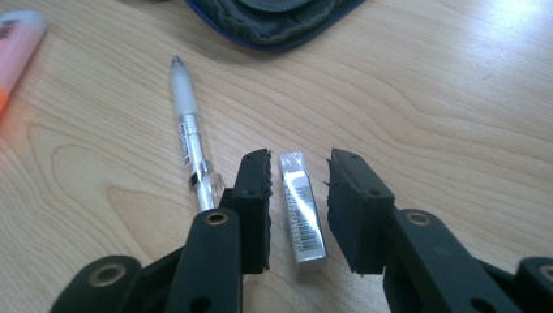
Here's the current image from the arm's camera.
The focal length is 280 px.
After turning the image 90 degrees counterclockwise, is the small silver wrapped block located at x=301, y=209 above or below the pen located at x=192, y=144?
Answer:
Above.
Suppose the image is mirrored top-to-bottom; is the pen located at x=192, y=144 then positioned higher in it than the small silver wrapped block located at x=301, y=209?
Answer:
No.
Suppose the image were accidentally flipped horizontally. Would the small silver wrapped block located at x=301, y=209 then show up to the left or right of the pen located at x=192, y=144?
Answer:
Left.
